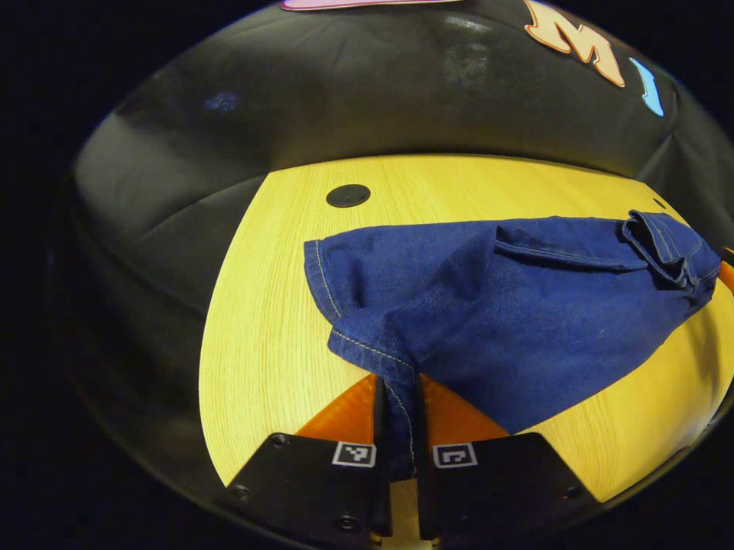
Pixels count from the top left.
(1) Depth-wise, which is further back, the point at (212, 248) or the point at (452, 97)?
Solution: the point at (212, 248)
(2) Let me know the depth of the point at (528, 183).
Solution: 11.8 in
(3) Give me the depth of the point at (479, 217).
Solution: 9.9 in
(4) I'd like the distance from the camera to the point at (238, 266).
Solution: 9.4 in
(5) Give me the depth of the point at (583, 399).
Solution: 4.0 in
